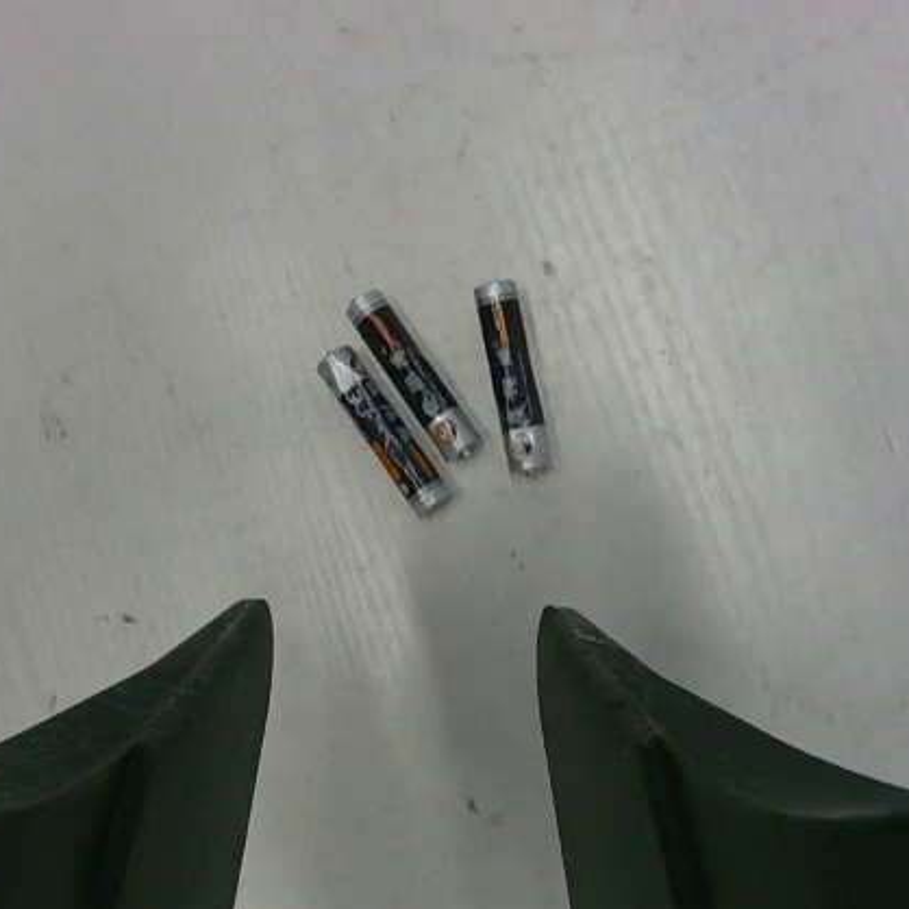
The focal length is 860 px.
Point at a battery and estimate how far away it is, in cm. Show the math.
Location: (370, 314)
Endpoints: (358, 296), (468, 455)
Apparent size = √((468 - 358)² + (455 - 296)²) = 193 px
Actual size ≈ 4.4 cm
Depth = focal length × actual size / apparent size = 860 × 4.4 / 193 = 19.6 cm
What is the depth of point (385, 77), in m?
0.20
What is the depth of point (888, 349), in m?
0.18
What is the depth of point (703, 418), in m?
0.19
